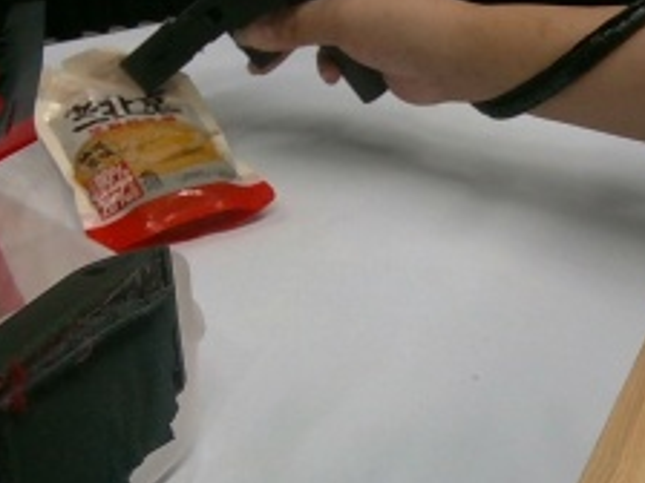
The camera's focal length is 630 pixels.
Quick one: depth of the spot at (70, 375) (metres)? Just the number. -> 0.070
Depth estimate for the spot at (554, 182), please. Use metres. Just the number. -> 0.390
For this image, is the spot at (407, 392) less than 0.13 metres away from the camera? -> No
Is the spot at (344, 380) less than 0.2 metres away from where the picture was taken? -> No
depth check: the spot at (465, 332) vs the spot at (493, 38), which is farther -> spot at (493, 38)
